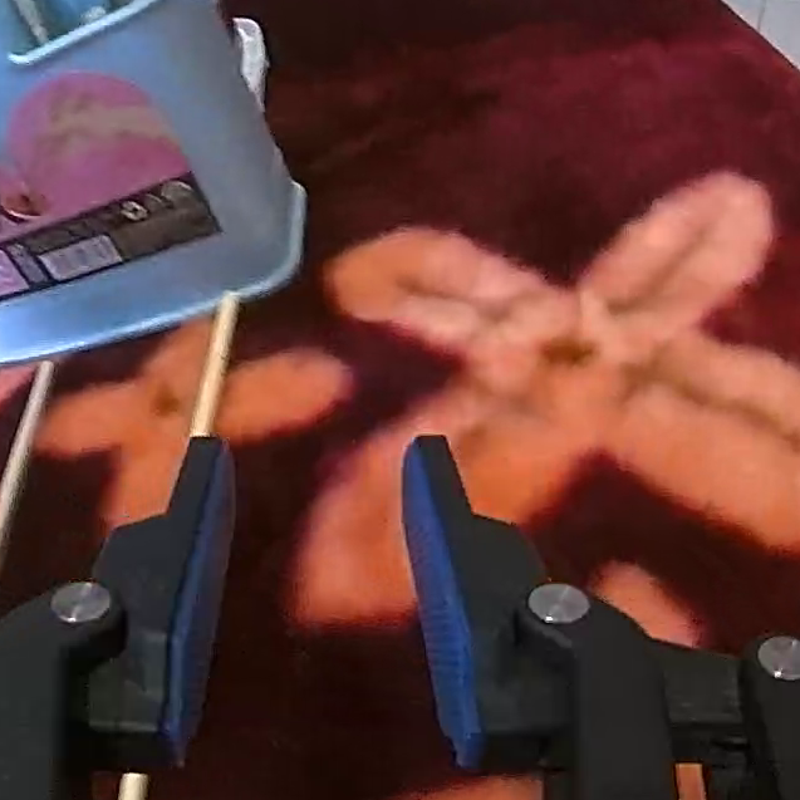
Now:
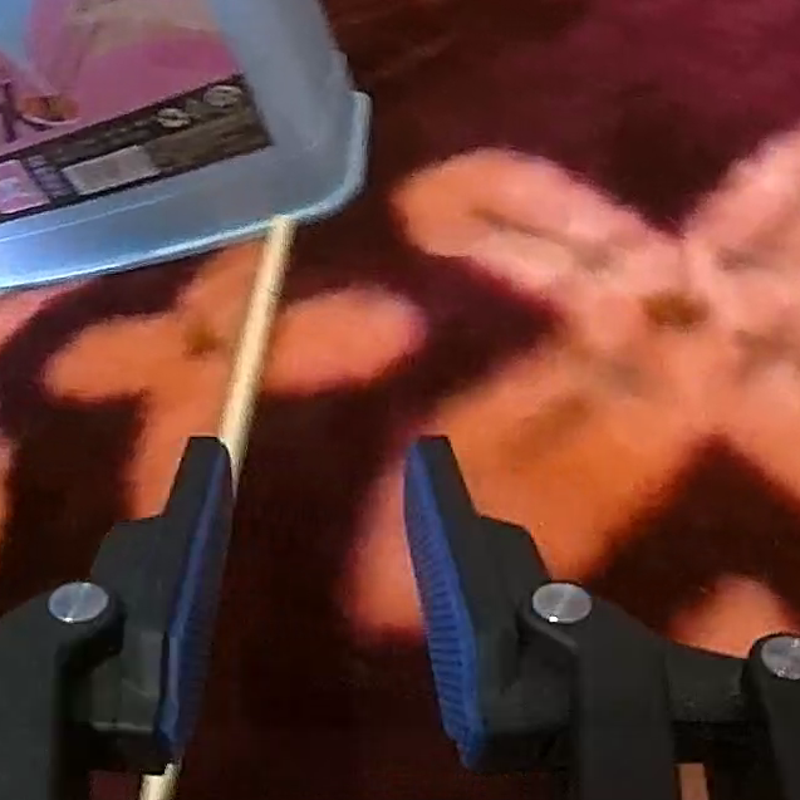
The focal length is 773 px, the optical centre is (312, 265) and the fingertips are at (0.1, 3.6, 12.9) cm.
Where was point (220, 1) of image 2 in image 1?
[172, 110]
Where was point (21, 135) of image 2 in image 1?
[3, 227]
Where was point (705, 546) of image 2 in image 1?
[591, 540]
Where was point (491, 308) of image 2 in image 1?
[409, 360]
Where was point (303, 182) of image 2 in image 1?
[248, 264]
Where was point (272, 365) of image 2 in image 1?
[224, 418]
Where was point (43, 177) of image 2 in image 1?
[22, 264]
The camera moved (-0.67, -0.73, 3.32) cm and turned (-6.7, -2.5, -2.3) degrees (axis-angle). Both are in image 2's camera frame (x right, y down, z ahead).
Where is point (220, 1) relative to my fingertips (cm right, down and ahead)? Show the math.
In image 1: (172, 110)
Lens distortion: small
Corrected for the turn = (172, 110) rotated by (6.7, 2.5, 2.3) degrees = (211, 10)
Disparity in x = 211 - 220 = -9 px, too small to triangulate
Estimated depth: about 18.0 cm
Right of the camera: about -2.3 cm
Down from the camera: about -6.4 cm
From the fingertips = (right, down, depth) - fingertips = (-2.3, -6.4, 18.0) - (0.1, 3.6, 12.9) = (-2.4, -10.0, 5.1) cm
If I closed now, would that point be between the fingertips? no
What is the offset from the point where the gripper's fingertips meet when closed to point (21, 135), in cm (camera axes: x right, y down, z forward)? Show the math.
In image 1: (3, 227)
Lens distortion: too large to triangulate
Estimated depth: about 20.7 cm
Right of the camera: about -8.3 cm
Down from the camera: about -3.7 cm
From the fingertips = (right, down, depth) - fingertips = (-8.3, -3.7, 20.7) - (0.1, 3.6, 12.9) = (-8.4, -7.3, 7.8) cm
If I closed now, would that point be between the fingertips? no
